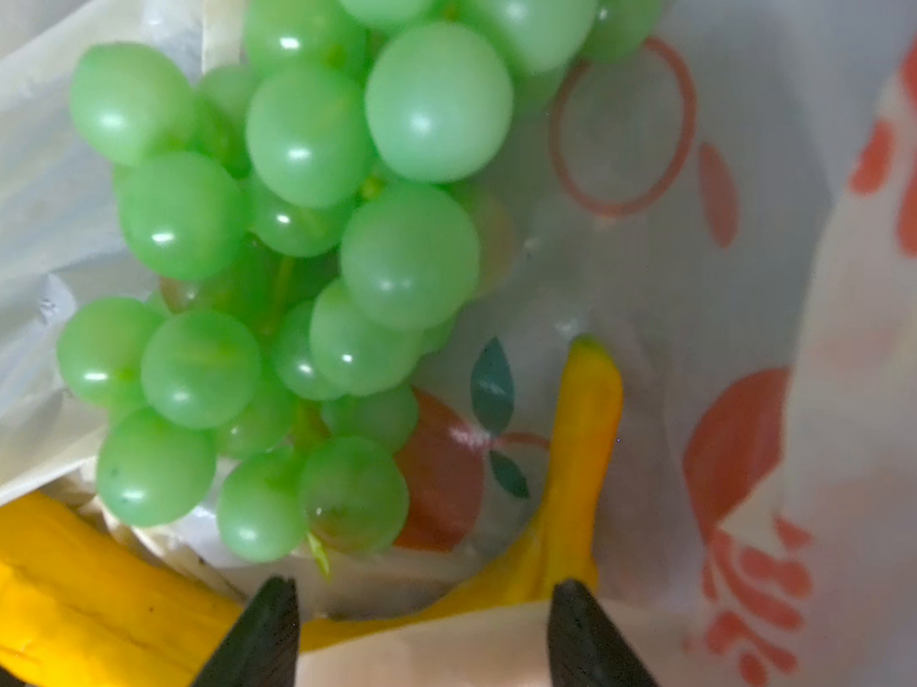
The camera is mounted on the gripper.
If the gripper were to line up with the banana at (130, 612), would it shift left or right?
left
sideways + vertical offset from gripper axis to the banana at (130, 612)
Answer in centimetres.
left: 8.3, down: 6.4
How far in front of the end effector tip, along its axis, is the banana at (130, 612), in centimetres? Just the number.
4.4
